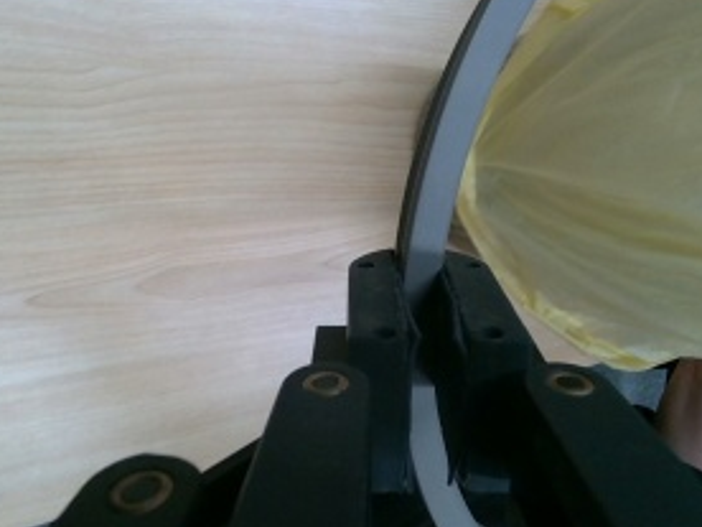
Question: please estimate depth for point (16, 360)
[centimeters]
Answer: 32.0 centimeters

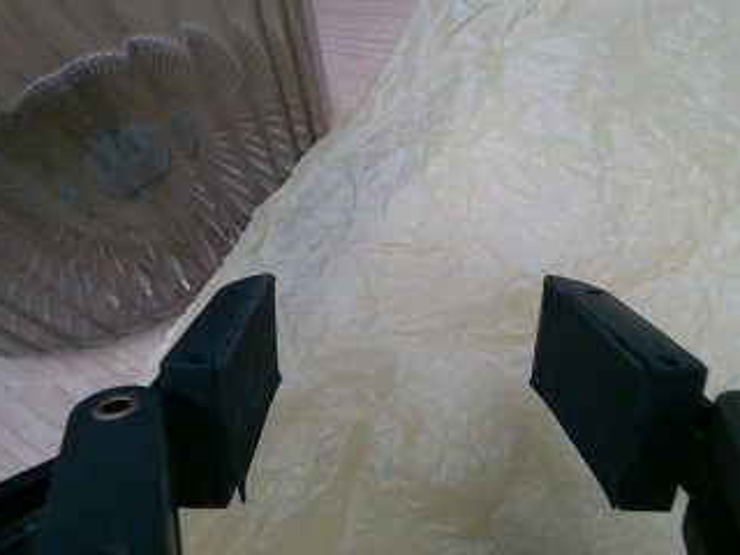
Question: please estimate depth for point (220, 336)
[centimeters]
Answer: 7.5 centimeters

